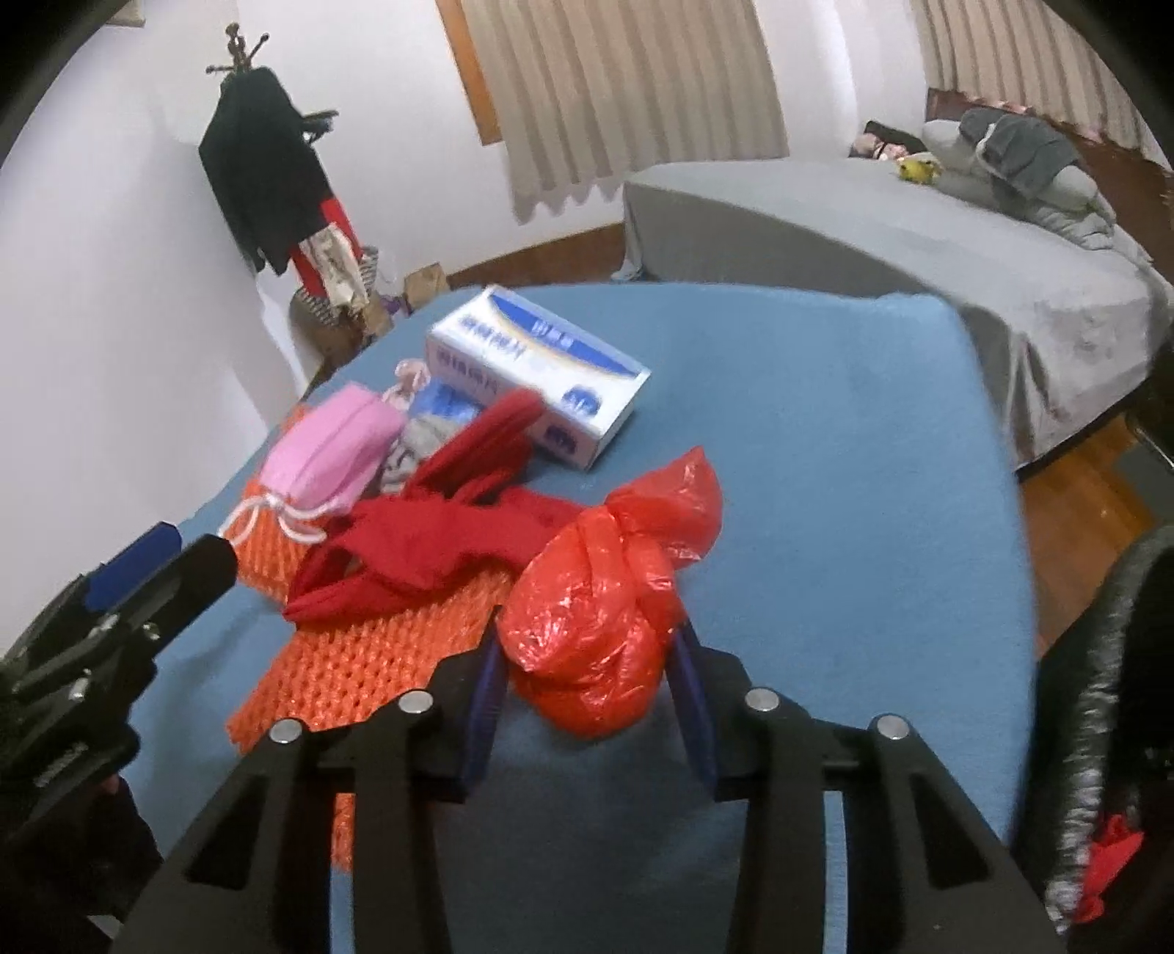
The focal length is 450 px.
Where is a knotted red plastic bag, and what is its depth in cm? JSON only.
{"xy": [594, 624], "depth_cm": 9.4}
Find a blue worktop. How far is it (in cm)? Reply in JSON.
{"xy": [843, 478], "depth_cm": 17.8}
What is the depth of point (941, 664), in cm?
11.1
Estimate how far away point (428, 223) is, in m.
1.89
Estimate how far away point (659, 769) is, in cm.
11.9
